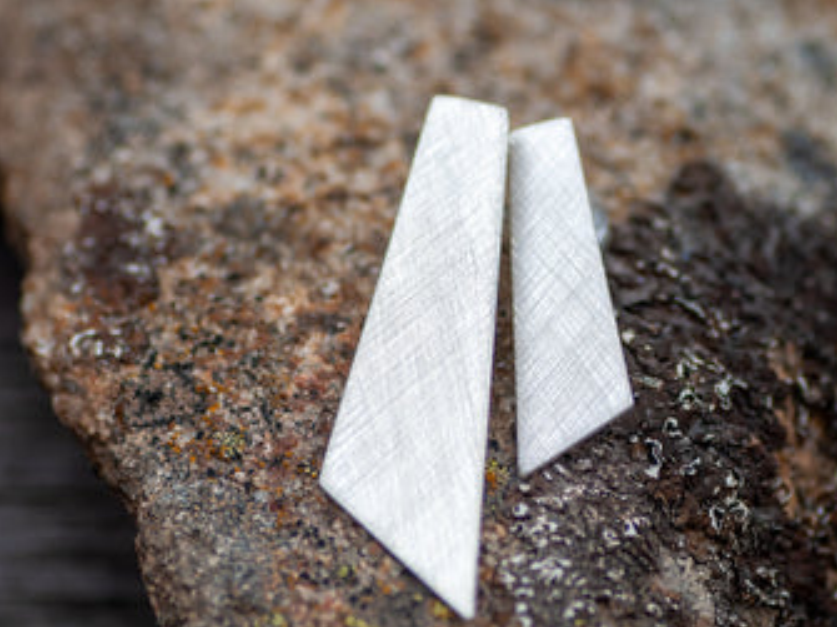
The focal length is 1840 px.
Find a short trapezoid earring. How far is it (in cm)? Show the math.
Position in the image: (558, 301)
Edges: (545, 123), (568, 448)
Apparent size = sqrt((568 - 545)**2 + (448 - 123)**2) = 326 px
Actual size ~ 2.6 cm
Distance = focal length * actual size / apparent size = 1840 * 2.6 / 326 = 14.7 cm
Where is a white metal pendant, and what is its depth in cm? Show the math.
Position in the image: (428, 360)
Edges: (408, 565), (458, 101)
Apparent size = sqrt((458 - 408)**2 + (565 - 101)**2) = 467 px
Actual size ~ 3.7 cm
Distance = focal length * actual size / apparent size = 1840 * 3.7 / 467 = 14.6 cm
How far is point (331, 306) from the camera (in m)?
0.153
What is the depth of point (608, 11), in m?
0.173
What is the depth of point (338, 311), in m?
0.153
